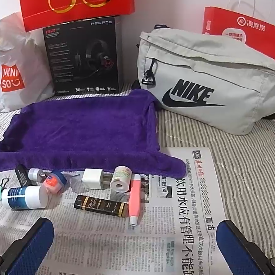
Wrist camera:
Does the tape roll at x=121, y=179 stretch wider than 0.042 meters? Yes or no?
no
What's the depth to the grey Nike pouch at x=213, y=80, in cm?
about 35.2 centimeters
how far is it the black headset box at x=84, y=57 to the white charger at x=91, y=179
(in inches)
about 14.8 inches
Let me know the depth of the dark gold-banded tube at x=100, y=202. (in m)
about 0.276 meters
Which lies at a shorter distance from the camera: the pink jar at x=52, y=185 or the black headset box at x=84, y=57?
the pink jar
